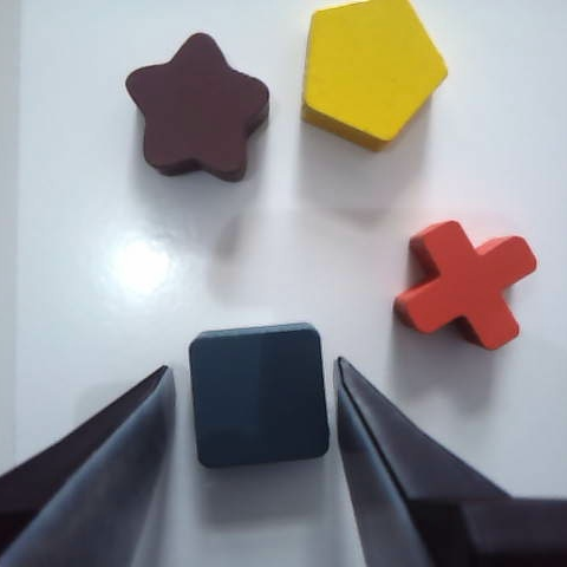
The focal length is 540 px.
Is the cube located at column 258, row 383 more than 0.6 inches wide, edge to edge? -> Yes
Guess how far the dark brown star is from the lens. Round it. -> Roughly 5 inches from the viewpoint.
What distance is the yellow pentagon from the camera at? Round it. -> About 5 inches from the camera.
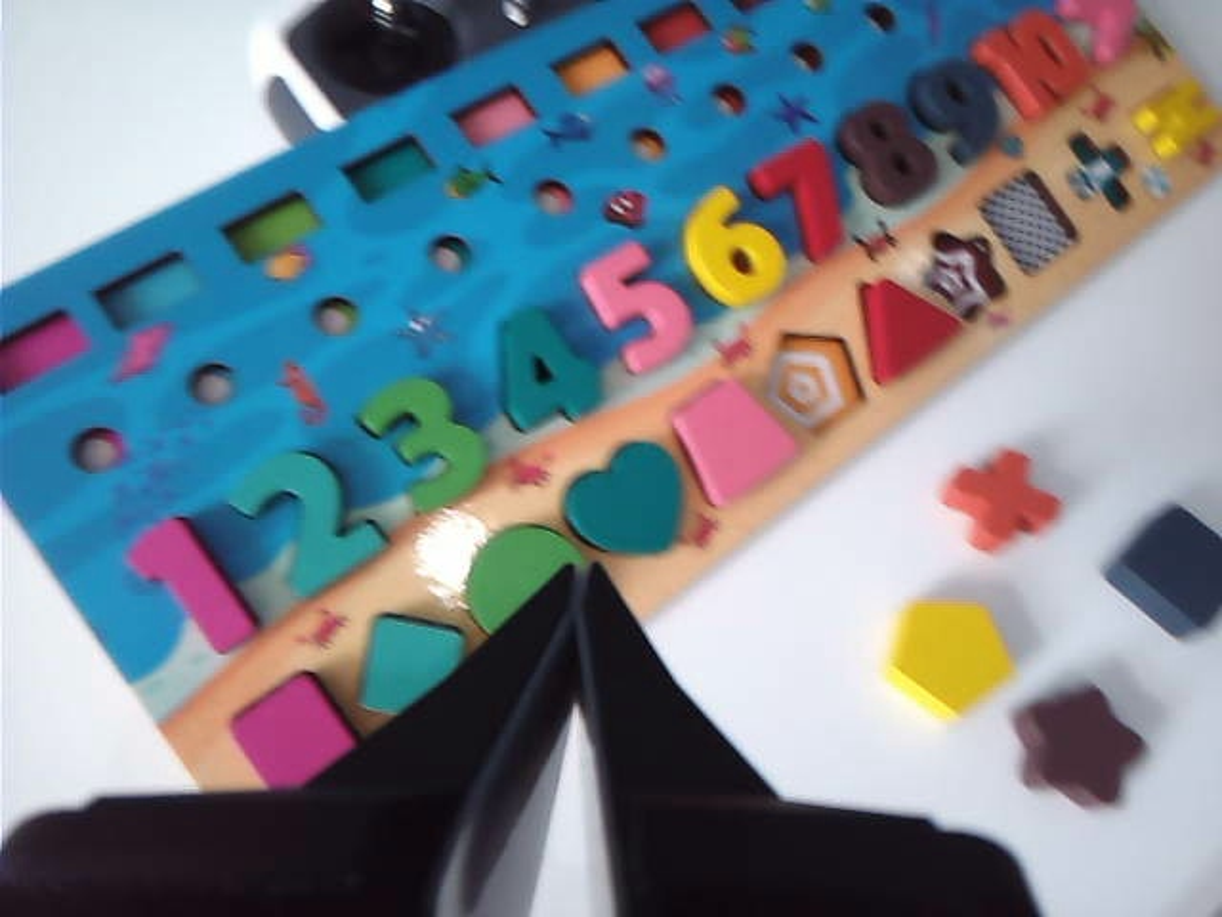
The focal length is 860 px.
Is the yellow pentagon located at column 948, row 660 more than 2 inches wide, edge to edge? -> No
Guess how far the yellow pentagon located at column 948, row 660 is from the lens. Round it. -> Roughly 9 inches from the viewpoint.
